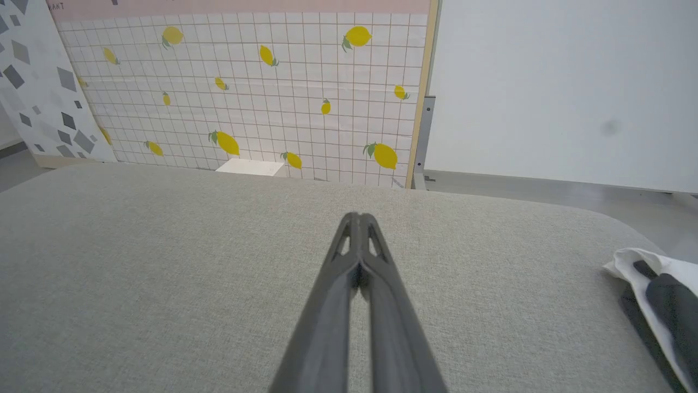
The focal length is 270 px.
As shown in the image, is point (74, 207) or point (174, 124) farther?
point (174, 124)

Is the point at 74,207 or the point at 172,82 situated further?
the point at 172,82

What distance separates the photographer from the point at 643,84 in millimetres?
820

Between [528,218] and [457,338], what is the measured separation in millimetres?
239

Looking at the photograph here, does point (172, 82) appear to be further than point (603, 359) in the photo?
Yes

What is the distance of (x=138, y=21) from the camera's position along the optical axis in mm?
829

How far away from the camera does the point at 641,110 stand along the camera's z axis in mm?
862

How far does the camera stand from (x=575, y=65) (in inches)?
32.86

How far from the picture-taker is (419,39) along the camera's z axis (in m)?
0.733

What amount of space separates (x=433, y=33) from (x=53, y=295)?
2.909ft

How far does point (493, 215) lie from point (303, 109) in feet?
2.314

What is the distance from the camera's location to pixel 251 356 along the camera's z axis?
20.2 cm

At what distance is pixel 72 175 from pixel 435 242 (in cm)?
64.2

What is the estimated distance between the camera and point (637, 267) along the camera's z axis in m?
0.252

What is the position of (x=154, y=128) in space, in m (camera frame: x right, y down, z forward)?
(-0.776, -0.271, 1.046)

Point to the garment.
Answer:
(654, 294)

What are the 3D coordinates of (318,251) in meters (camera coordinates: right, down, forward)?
(-0.034, 0.060, 0.294)

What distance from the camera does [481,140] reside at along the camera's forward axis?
1.017 m
